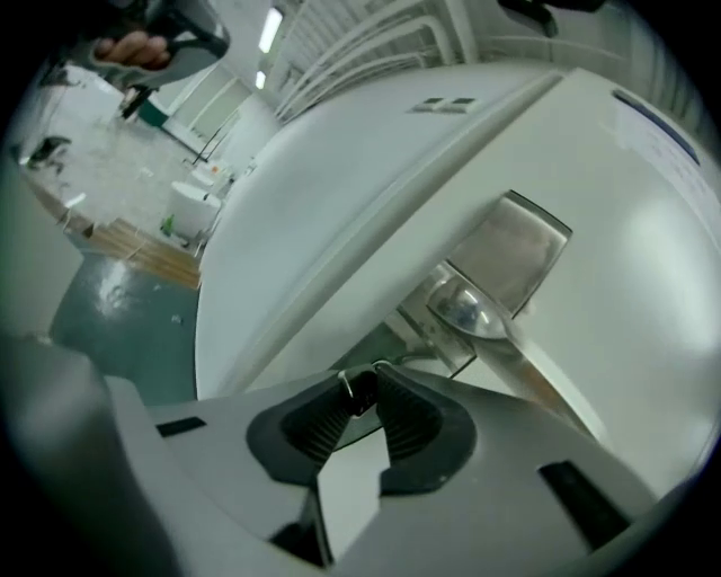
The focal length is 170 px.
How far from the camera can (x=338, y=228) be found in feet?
1.04

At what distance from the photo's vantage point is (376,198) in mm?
286

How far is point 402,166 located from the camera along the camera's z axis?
294mm

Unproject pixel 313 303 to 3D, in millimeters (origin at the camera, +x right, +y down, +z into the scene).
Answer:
(-76, 29, 257)

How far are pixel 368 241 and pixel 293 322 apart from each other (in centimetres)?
17.8

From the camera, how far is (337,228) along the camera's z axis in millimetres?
319

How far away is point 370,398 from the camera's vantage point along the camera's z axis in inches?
4.00

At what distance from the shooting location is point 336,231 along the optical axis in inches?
12.48

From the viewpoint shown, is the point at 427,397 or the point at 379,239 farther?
the point at 379,239

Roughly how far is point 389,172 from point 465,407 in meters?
0.37

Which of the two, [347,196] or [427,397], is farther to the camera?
[347,196]

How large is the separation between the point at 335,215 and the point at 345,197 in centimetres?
5.1

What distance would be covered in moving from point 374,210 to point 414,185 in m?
0.07

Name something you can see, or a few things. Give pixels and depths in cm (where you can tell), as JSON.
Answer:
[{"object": "key", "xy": [358, 390], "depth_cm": 9.8}, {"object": "lever handle", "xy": [473, 307]}]

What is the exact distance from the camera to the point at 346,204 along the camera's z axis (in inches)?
13.16

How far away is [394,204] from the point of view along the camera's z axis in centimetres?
24.4

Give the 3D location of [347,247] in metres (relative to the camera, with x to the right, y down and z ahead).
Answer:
(-0.024, -0.059, 0.261)

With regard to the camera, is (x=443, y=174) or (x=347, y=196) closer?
(x=443, y=174)
